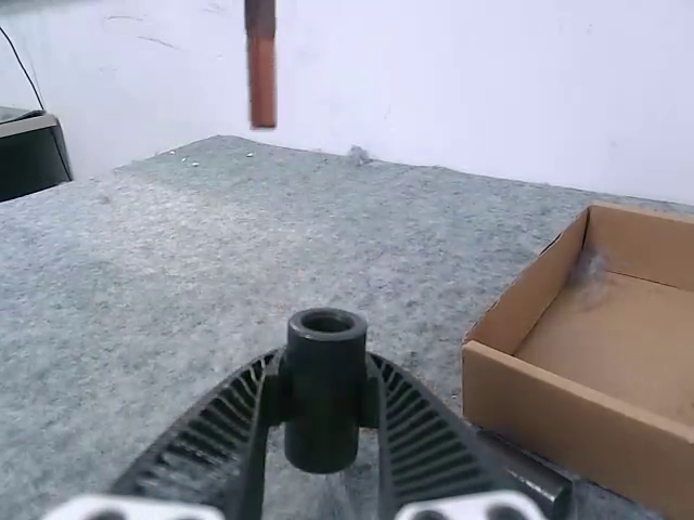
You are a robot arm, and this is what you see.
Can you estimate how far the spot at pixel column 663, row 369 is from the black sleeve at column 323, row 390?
18.5 cm

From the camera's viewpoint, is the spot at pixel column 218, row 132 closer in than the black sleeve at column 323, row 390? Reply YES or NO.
NO

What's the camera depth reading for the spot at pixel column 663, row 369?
22.3 cm

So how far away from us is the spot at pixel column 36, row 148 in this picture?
105.7 cm

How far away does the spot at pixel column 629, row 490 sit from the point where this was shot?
16.6 cm

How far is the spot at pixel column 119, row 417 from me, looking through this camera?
22.6 cm

